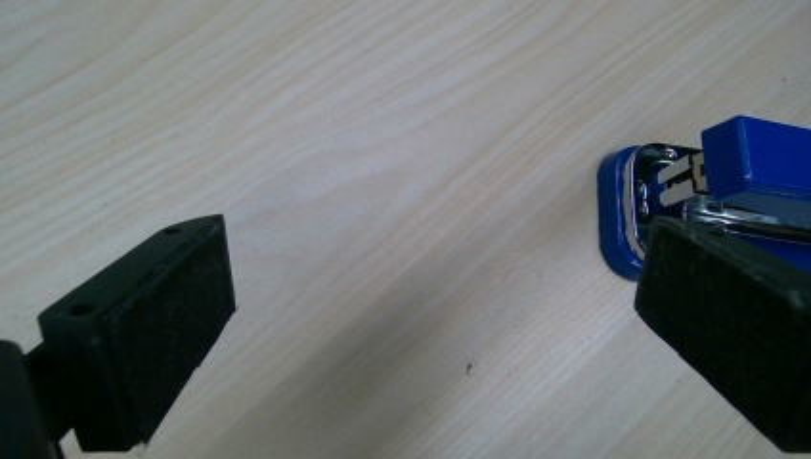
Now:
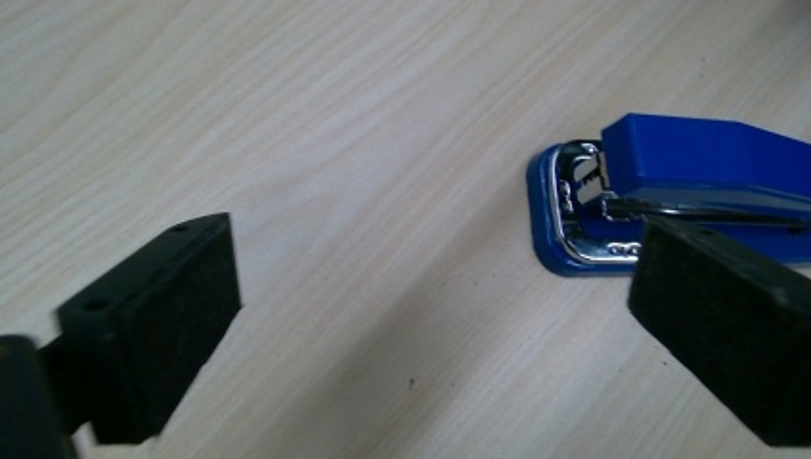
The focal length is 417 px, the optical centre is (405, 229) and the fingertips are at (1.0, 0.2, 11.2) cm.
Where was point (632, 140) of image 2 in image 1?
[740, 142]
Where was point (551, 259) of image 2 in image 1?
[618, 260]
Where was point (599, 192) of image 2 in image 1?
[690, 194]
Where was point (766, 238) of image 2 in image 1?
out of view
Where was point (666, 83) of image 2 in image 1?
[744, 99]
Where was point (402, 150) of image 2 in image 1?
[476, 134]
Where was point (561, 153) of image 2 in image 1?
[639, 155]
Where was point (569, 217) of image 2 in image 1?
[642, 219]
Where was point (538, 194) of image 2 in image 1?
[610, 194]
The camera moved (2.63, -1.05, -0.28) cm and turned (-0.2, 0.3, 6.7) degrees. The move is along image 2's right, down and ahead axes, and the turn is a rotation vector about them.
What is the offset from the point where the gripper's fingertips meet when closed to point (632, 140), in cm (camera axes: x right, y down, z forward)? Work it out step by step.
In image 1: (740, 142)
Lens distortion: small
Without the rotation = (740, 142) rotated by (0.2, -0.3, -6.7) degrees = (724, 103)
Shift in x = 724 - 632 = 92 px
Pixels from centre = 724 - 405 = 319 px
Depth = (focal length * move right - pixels from centre * move ahead) / shift = (417 * 2.63 - 319 * (-0.28)) / 92 = (1096.71 - (-89.32)) / 92 = 1186.03 / 92 = 12.9 cm
Right of the camera = (x - centre x) * depth / focal length = (632 - 405) * 12.9 / 417 = 7.0 cm
Down from the camera = (y - centre y) * depth / focal length = (140 - 229) * 12.9 / 417 = -2.8 cm
Offset = (right, down, depth) - fingertips = (7.0, -2.8, 12.9) - (1.0, 0.2, 11.2) = (6.0, -3.0, 1.7) cm
Between the fingers? no
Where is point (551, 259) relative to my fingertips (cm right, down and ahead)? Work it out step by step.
In image 1: (618, 260)
Lens distortion: small
Without the rotation = (618, 260) rotated by (0.2, -0.3, -6.7) degrees = (617, 234)
Shift in x = 617 - 551 = 66 px
Pixels from centre = 617 - 405 = 212 px
Depth = (focal length * move right - pixels from centre * move ahead) / shift = (417 * 2.63 - 212 * (-0.28)) / 66 = (1096.71 - (-59.36)) / 66 = 1156.07 / 66 = 17.5 cm
Right of the camera = (x - centre x) * depth / focal length = (551 - 405) * 17.5 / 417 = 6.1 cm
Down from the camera = (y - centre y) * depth / focal length = (259 - 229) * 17.5 / 417 = 1.3 cm
Offset = (right, down, depth) - fingertips = (6.1, 1.3, 17.5) - (1.0, 0.2, 11.2) = (5.1, 1.1, 6.3) cm
Between the fingers? no
